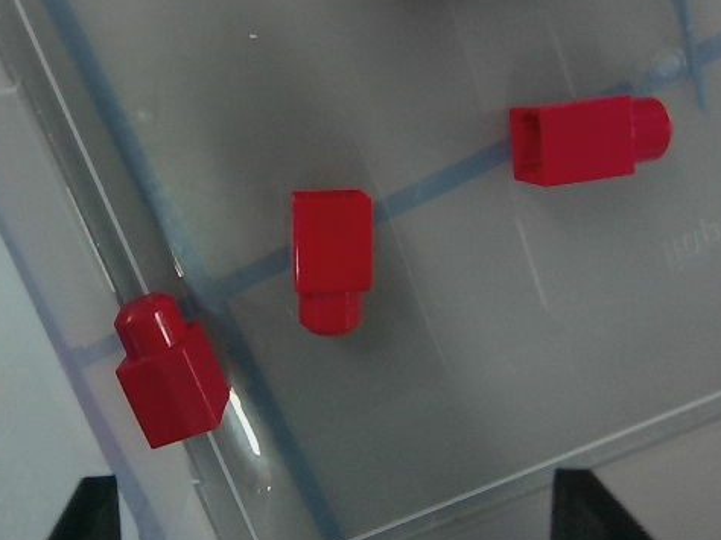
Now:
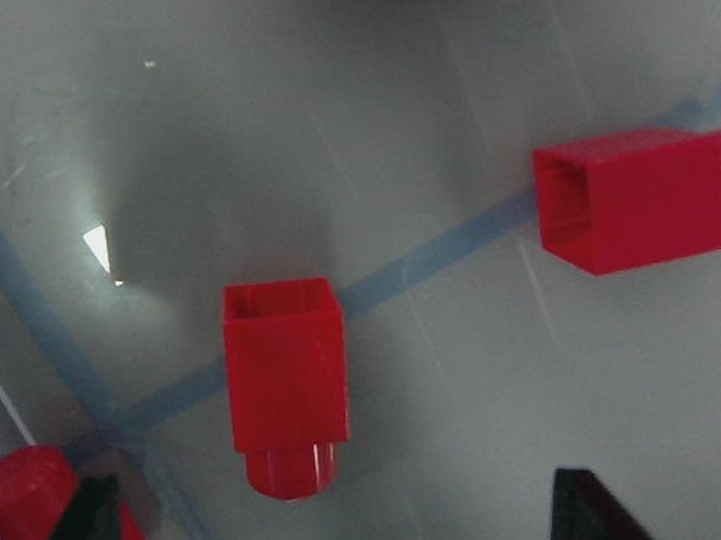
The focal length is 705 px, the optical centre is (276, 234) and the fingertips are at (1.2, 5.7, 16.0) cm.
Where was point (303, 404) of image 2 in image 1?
[342, 262]
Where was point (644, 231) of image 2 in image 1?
[578, 159]
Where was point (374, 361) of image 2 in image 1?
[392, 255]
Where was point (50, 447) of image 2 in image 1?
[166, 295]
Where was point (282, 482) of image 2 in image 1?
[323, 322]
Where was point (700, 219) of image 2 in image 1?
[617, 154]
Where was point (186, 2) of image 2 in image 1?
out of view
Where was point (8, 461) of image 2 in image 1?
[138, 301]
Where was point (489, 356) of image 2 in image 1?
[476, 257]
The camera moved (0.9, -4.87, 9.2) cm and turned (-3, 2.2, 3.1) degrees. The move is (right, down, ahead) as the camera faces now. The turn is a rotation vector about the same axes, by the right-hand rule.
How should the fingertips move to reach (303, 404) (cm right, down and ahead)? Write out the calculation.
Same point in image 1: (342, 262)
Lens distortion: small
Corrected for the turn = (342, 262) rotated by (3, -2.2, -3.1) degrees = (315, 222)
Parallax in y = 222 - 404 = -182 px
Pixels from centre = 222 - 234 = -12 px
Depth = (focal length * move down - pixels from centre * move ahead) / parallax = (705 * (-4.87) - (-12) * 9.2) / (-182) = (-3433.35 - (-110.4)) / (-182) = -3322.95 / (-182) = 18.3 cm
Right of the camera = (x - centre x) * depth / focal length = (303 - 276) * 18.3 / 705 = 0.7 cm
Down from the camera = (y - centre y) * depth / focal length = (404 - 234) * 18.3 / 705 = 4.4 cm
Offset = (right, down, depth) - fingertips = (0.7, 4.4, 18.3) - (1.2, 5.7, 16.0) = (-0.5, -1.3, 2.3) cm
Between the fingers? no
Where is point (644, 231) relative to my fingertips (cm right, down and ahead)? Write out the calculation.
Same point in image 1: (578, 159)
Lens distortion: small
Corrected for the turn = (578, 159) rotated by (3, -2.2, -3.1) degrees = (543, 107)
Parallax in y = 107 - 231 = -124 px
Pixels from centre = 107 - 234 = -127 px
Depth = (focal length * move down - pixels from centre * move ahead) / parallax = (705 * (-4.87) - (-127) * 9.2) / (-124) = (-3433.35 - (-1168.4)) / (-124) = -2264.95 / (-124) = 18.3 cm
Right of the camera = (x - centre x) * depth / focal length = (644 - 276) * 18.3 / 705 = 9.6 cm
Down from the camera = (y - centre y) * depth / focal length = (231 - 234) * 18.3 / 705 = -0.1 cm
Offset = (right, down, depth) - fingertips = (9.6, -0.1, 18.3) - (1.2, 5.7, 16.0) = (8.4, -5.8, 2.3) cm
Between the fingers? no
